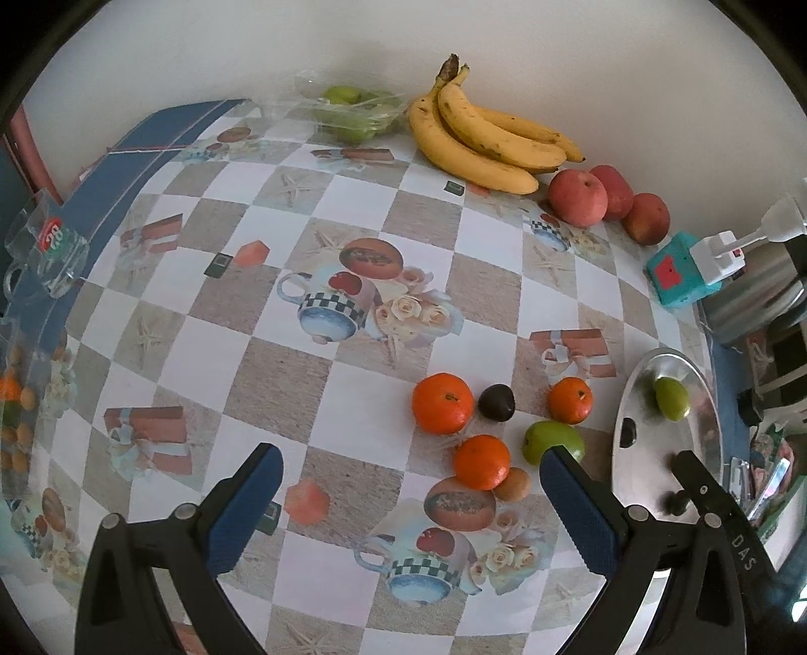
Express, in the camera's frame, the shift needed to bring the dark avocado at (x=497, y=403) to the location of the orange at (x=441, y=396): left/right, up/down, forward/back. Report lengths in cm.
Left 4.2 centimetres, up 0.9 centimetres, back 2.1 centimetres.

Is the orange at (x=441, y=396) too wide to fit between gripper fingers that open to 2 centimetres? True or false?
True.

